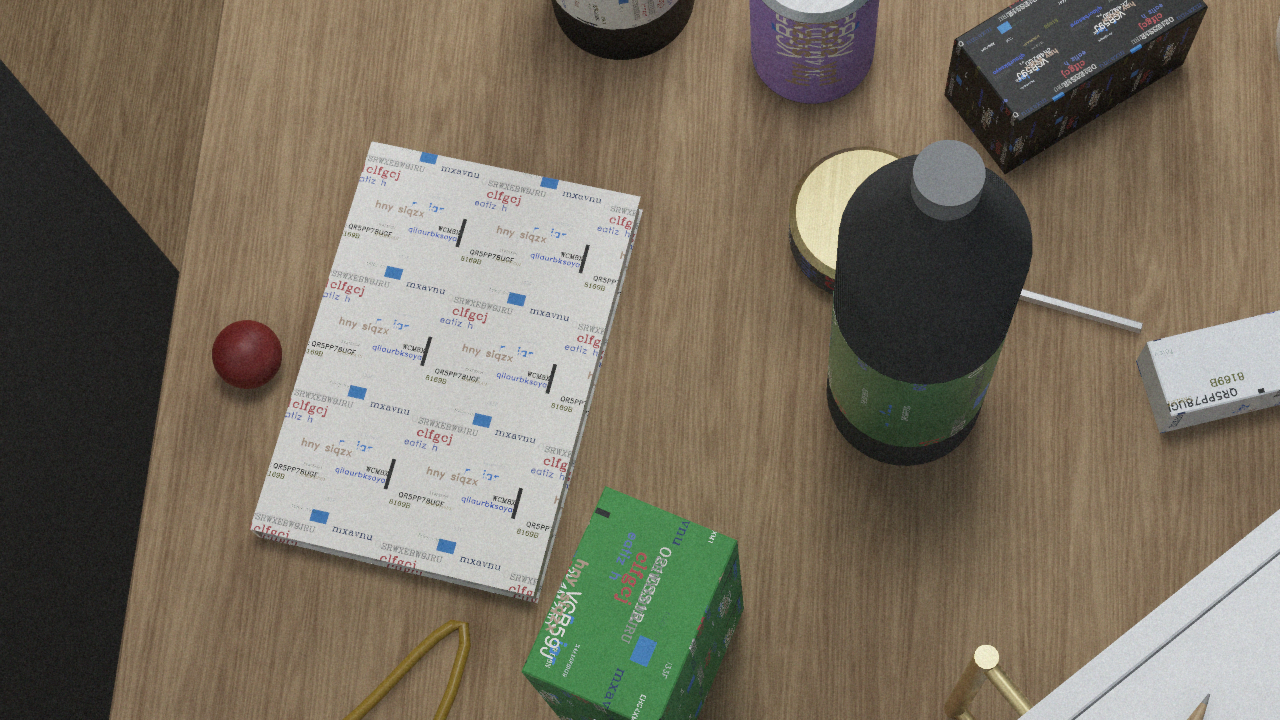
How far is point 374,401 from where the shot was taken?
1.10m

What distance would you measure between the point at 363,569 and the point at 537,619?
0.10 meters

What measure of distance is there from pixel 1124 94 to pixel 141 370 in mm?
1078

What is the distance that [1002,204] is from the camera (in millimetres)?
851

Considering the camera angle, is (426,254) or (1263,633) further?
(426,254)

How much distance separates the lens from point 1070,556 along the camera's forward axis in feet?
3.49

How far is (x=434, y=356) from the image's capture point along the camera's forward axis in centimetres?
110.4

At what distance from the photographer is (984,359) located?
3.065 ft

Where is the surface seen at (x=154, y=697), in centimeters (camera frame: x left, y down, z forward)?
(27.0, 18.8, 107.6)

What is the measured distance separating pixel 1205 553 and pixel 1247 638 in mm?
229

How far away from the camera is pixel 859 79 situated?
115.0cm

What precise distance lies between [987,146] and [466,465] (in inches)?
14.06

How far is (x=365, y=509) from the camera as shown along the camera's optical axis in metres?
1.08

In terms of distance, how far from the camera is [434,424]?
3.582ft

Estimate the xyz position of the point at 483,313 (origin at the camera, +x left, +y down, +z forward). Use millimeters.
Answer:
(90, -27, 1110)

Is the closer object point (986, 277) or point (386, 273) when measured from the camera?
point (986, 277)
